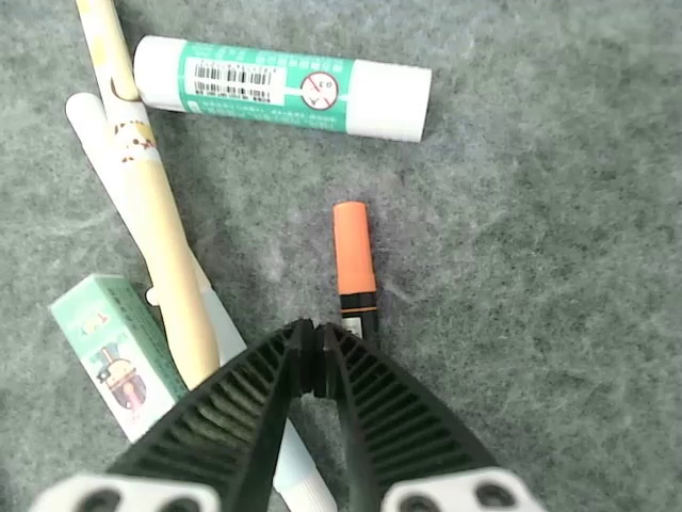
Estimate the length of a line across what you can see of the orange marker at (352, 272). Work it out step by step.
Actual span ≈ 1.0 cm
Edge pixels: (338, 273), (373, 271)
Span in the image = √((373 − 338)² + (273 − 271)²) = 35 px
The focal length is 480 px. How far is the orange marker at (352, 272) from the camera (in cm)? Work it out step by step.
Distance = focal length × actual span / span in the image = 480 × 1.0 / 35 = 13.7 cm
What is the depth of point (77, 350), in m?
0.14
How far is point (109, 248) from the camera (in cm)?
14.4
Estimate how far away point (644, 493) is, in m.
0.13
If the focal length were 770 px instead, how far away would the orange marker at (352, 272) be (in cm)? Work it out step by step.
Distance = focal length × actual span / span in the image = 770 × 1.0 / 35 = 22.0 cm
